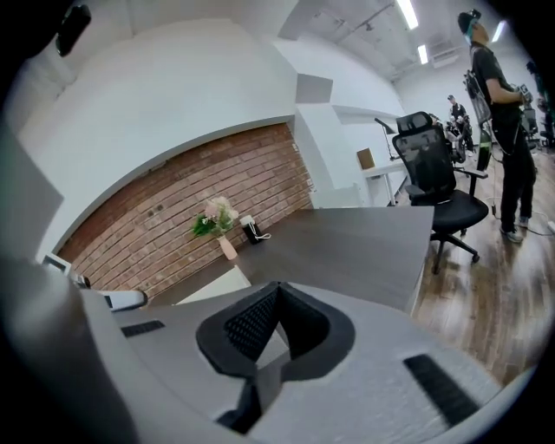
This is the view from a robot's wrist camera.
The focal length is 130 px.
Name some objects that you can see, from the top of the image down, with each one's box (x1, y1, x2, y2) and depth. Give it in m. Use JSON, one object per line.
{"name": "brown cardboard box", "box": [357, 148, 375, 170], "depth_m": 1.256}
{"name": "white desk", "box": [362, 160, 406, 206], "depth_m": 0.951}
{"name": "flower bouquet", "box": [193, 197, 238, 259], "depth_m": 0.578}
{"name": "pink vase", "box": [218, 236, 238, 260], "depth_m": 0.668}

